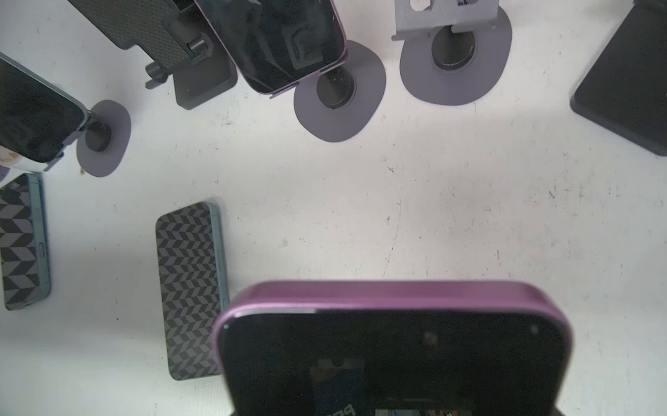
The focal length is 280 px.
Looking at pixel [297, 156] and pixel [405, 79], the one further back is pixel [297, 156].
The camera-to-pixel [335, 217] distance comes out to 23.2 cm.
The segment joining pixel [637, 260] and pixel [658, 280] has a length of 1.5 cm.
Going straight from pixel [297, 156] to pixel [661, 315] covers 27.7 cm.
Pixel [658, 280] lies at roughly 13.0 cm from the camera.
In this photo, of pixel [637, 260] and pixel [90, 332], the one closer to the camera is pixel [637, 260].
